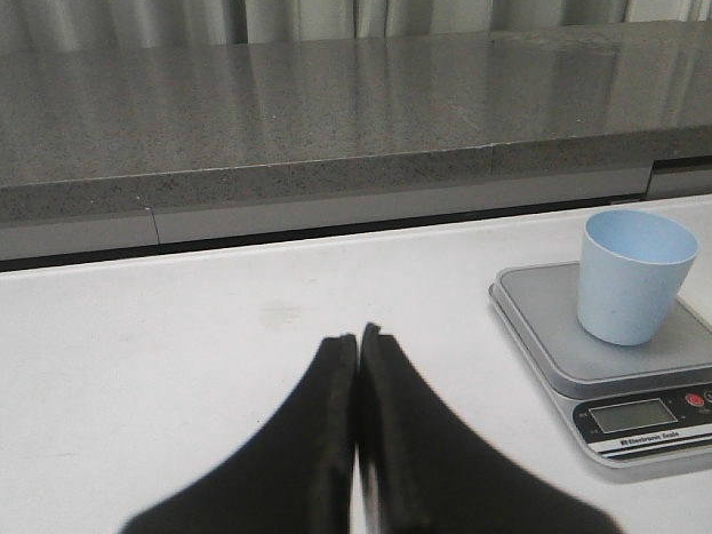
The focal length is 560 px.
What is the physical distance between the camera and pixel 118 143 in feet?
2.08

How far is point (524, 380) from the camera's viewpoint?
0.45m

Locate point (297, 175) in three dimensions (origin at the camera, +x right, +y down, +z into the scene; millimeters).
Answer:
(-61, -96, 587)

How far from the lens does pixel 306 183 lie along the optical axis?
0.59 metres

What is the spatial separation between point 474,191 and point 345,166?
16.2 cm

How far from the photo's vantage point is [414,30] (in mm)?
1164

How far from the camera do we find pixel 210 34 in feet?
3.57

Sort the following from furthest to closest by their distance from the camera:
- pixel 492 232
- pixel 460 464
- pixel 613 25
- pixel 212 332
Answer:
pixel 613 25
pixel 492 232
pixel 212 332
pixel 460 464

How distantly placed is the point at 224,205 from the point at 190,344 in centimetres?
17.1

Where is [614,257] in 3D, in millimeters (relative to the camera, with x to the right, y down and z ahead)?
(174, -6, 379)

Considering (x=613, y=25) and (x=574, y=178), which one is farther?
(x=613, y=25)

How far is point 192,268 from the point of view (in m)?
0.59

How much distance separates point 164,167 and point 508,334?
0.38m

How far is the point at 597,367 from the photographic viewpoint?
0.41 meters

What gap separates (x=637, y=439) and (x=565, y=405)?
0.05m

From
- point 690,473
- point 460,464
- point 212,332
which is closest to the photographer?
point 460,464

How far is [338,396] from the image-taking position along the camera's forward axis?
0.314 feet

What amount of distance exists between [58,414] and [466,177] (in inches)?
17.64

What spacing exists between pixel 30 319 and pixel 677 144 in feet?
2.34

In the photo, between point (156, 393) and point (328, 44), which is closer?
point (156, 393)

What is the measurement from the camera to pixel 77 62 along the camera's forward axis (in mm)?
969

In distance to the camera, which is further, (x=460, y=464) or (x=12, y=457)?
(x=12, y=457)

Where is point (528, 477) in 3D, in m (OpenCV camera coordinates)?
(0.021, 0.025, 0.069)
